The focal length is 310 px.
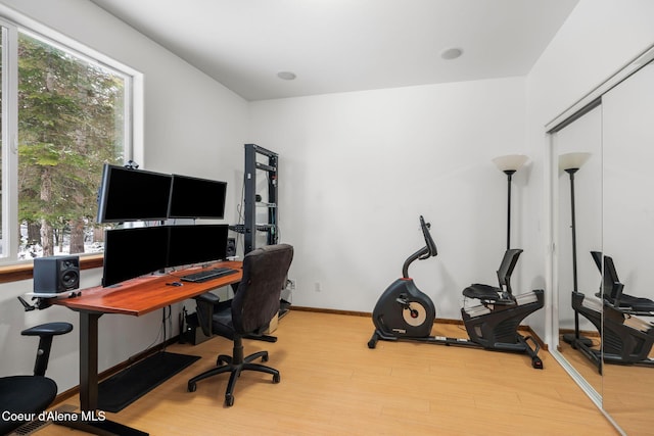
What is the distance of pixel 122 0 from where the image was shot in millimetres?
2291

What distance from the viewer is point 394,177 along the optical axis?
388cm

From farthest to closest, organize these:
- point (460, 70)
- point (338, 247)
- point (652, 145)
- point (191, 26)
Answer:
point (338, 247)
point (460, 70)
point (191, 26)
point (652, 145)

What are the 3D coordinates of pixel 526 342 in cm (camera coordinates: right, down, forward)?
(198, 124, 307)

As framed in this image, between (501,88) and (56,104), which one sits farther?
(501,88)

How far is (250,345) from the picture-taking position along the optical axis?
10.1ft

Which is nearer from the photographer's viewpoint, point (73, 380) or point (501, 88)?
point (73, 380)

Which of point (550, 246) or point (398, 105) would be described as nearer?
point (550, 246)

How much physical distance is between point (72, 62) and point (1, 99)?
0.64 metres

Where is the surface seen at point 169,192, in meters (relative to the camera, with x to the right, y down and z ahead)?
(-1.31, -0.21, 2.57)

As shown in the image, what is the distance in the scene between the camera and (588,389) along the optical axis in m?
2.28

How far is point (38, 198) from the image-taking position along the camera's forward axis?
2.15 m

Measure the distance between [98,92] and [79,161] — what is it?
2.07 ft

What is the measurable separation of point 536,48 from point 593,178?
138cm

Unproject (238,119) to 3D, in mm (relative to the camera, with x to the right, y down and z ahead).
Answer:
(-1197, -1329, 4195)

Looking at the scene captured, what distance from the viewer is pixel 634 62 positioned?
5.59 feet

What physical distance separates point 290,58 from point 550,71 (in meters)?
2.45

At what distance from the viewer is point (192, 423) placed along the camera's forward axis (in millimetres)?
1927

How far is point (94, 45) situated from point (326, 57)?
1954 mm

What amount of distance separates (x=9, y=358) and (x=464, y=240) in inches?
158

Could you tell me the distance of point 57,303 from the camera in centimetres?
180

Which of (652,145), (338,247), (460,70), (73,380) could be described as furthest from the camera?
(338,247)

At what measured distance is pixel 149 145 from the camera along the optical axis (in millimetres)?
2826
